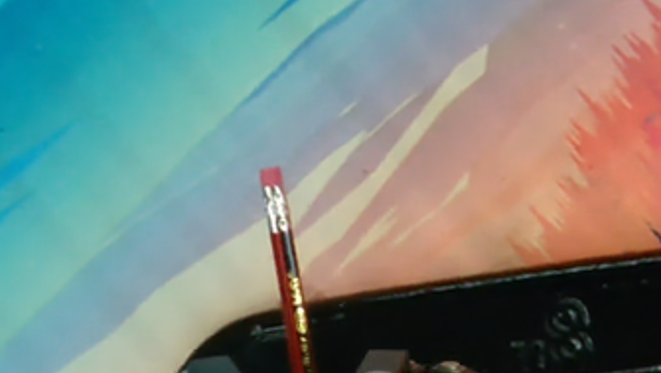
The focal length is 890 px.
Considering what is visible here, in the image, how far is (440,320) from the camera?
1.038 feet

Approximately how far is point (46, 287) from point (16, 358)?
30mm

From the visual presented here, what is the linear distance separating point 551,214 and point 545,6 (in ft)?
0.24

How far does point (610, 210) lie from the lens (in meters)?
0.32

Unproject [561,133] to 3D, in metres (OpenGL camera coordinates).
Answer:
(0.082, 0.019, -0.320)

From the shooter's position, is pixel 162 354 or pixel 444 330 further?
pixel 162 354

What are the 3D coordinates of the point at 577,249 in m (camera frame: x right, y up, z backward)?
(0.088, -0.022, -0.322)

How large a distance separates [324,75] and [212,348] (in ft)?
0.35

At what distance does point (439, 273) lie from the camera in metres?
0.33

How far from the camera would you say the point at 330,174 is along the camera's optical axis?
328 millimetres

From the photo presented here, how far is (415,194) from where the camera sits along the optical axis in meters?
0.33

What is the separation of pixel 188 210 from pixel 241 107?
4.3 centimetres

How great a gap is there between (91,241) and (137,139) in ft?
0.14

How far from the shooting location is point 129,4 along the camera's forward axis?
32.9cm

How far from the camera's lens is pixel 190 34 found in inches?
12.92

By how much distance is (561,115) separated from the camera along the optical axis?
320mm

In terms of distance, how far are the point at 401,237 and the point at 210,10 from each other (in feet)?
0.36

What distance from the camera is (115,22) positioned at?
0.33 meters

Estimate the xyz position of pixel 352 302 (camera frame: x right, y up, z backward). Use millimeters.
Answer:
(8, -41, -319)
